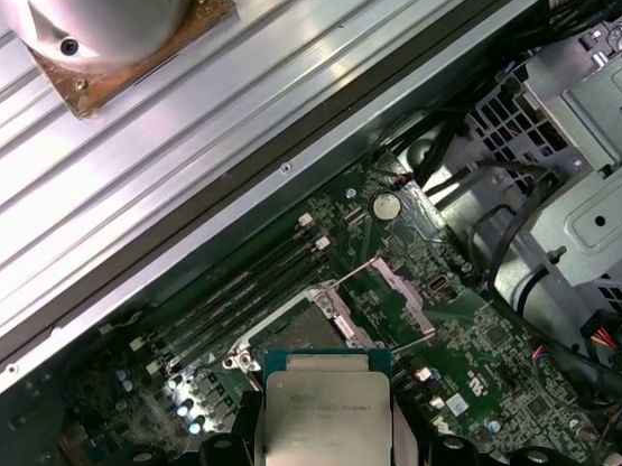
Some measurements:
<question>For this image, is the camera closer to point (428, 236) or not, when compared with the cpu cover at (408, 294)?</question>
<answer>no</answer>
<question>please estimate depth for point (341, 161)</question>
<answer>30.5 centimetres</answer>
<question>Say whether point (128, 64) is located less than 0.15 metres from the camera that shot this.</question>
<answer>no</answer>
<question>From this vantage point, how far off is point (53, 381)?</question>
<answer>27.6 centimetres</answer>
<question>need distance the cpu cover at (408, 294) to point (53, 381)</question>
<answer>23.2 centimetres</answer>
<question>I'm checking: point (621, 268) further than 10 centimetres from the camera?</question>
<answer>yes</answer>
